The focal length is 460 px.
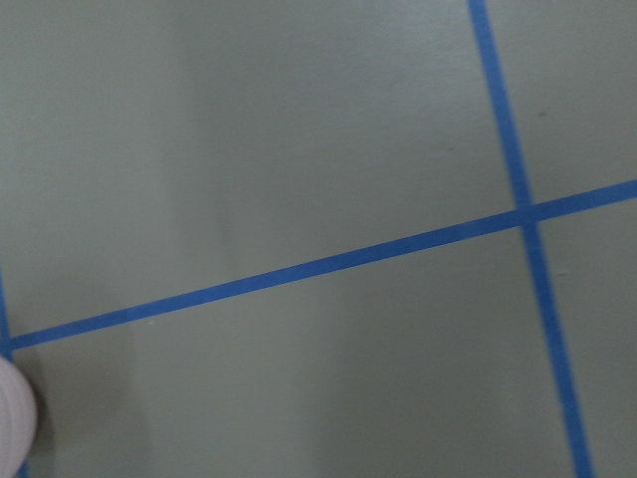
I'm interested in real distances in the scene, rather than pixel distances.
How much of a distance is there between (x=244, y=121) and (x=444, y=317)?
19.1 cm

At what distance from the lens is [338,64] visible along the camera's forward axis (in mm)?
312

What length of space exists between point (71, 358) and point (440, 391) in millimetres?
274

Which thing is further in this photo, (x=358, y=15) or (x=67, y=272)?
(x=67, y=272)

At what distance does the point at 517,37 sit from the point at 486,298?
16.3cm

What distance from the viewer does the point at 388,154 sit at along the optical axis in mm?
301

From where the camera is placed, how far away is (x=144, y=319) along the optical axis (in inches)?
13.31

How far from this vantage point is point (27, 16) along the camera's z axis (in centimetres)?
37.9

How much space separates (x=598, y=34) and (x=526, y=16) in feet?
0.142

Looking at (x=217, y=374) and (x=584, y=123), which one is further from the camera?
(x=217, y=374)

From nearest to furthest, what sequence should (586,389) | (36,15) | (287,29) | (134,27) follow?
(586,389)
(287,29)
(134,27)
(36,15)

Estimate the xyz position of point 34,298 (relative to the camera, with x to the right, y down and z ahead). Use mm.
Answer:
(-225, 48, 362)

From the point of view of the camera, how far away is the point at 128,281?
0.343 metres

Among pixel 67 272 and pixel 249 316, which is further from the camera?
pixel 67 272

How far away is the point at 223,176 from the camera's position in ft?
1.078

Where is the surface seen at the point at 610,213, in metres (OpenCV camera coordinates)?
(0.171, -0.014, 0.268)

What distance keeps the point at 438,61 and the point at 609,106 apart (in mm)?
105

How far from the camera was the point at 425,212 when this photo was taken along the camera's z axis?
29.4 cm

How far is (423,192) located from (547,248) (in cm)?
8.1

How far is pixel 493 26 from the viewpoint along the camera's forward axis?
11.36 inches

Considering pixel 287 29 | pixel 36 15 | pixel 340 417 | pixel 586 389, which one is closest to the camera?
pixel 586 389

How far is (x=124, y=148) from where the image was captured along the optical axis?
0.349 metres

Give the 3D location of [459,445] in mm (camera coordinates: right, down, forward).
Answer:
(87, 128, 282)
